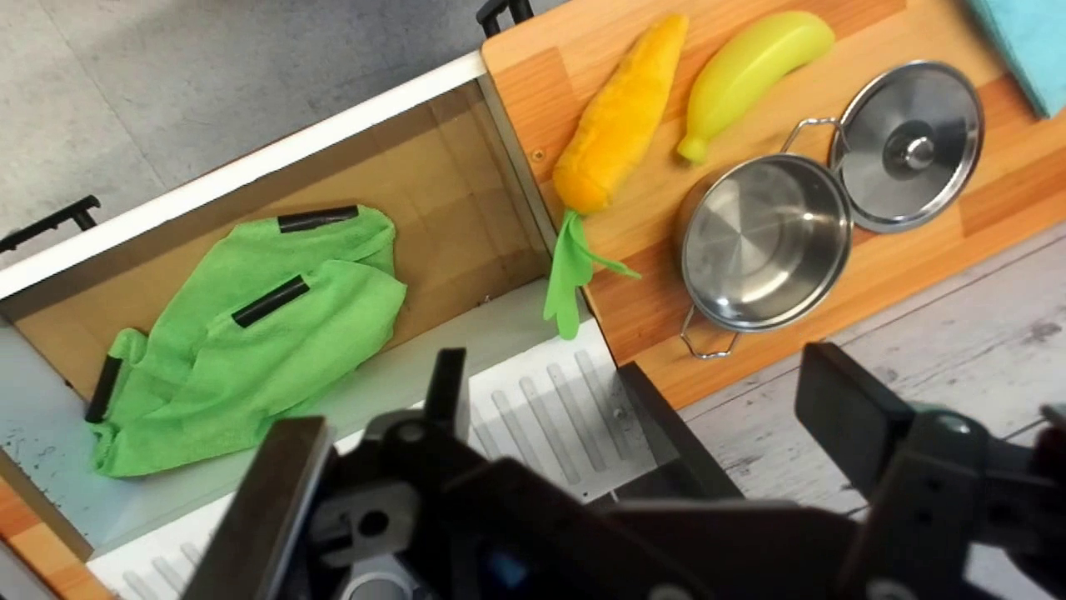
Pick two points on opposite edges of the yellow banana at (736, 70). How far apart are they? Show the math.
True span ≈ 3.3 cm
Edge pixels: (719, 50), (760, 97)
Apparent span = √((760 - 719)² + (97 - 50)²) = 62 px
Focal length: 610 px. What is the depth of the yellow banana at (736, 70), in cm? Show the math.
Distance from the camera = focal length × true span / apparent span = 610 × 3.3 / 62 = 32.5 cm
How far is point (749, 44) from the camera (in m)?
0.312
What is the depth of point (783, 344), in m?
0.386
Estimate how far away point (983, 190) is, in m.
0.376
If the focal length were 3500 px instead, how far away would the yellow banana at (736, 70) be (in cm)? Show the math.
Distance from the camera = focal length × true span / apparent span = 3500 × 3.3 / 62 = 186.3 cm
